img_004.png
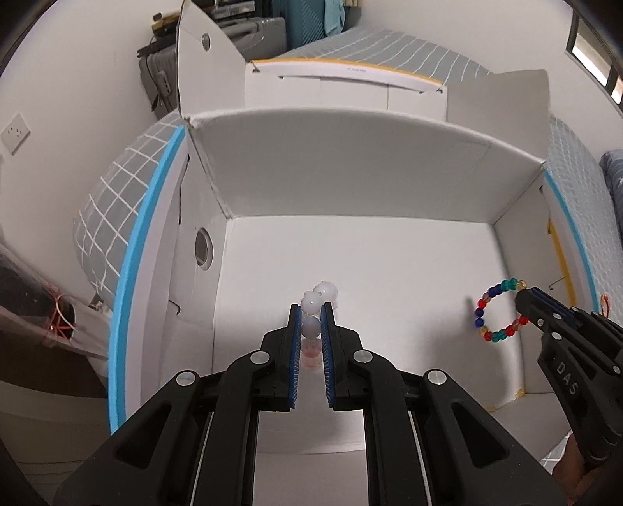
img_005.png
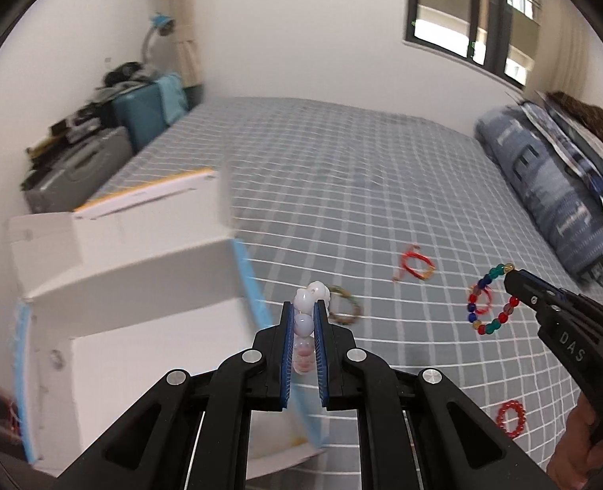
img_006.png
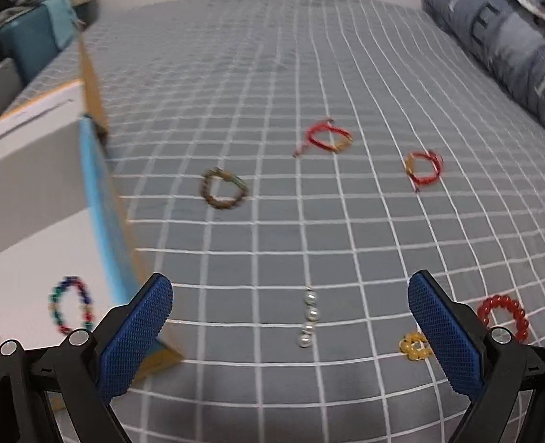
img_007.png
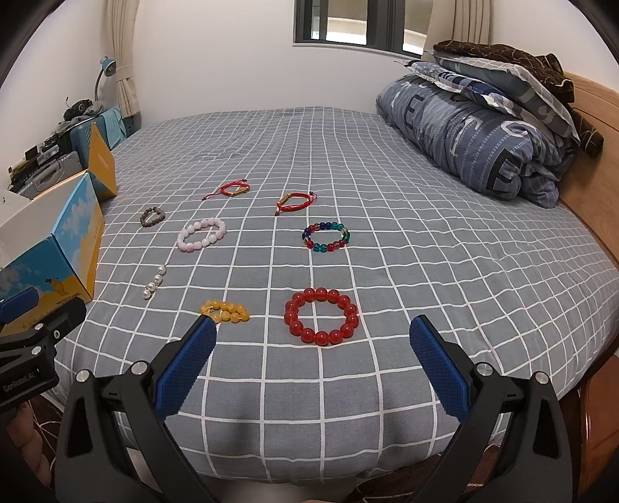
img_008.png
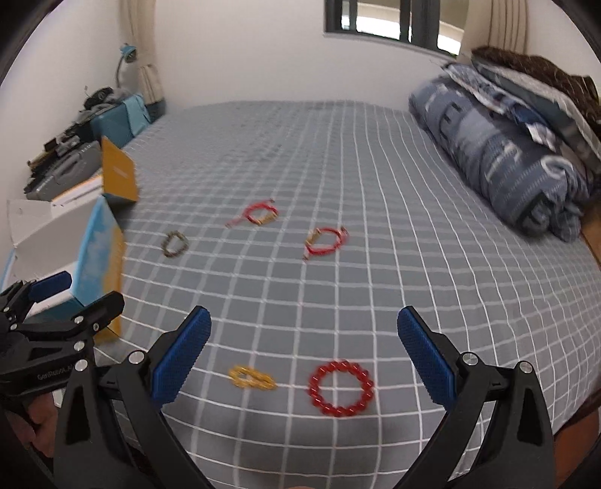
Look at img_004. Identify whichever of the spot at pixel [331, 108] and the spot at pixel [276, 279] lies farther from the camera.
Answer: spot at pixel [276, 279]
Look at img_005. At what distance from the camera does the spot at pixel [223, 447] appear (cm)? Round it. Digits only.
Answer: 4
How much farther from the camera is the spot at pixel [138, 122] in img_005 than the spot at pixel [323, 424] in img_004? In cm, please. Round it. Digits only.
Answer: 56
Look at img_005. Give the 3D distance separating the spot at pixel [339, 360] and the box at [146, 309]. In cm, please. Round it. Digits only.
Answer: 31
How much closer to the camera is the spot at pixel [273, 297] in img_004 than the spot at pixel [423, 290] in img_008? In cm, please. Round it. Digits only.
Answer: 12
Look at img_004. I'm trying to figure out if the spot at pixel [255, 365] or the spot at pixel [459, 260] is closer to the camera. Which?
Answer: spot at pixel [255, 365]
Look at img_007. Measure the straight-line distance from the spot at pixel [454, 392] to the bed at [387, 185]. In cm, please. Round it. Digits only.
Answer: 50
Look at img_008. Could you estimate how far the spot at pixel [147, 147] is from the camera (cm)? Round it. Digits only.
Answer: 79
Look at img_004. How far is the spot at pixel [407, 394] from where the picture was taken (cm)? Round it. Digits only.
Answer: 6
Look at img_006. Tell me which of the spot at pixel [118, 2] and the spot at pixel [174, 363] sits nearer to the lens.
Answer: spot at pixel [174, 363]
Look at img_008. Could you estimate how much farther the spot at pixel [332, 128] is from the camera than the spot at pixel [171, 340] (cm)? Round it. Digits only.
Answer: 77
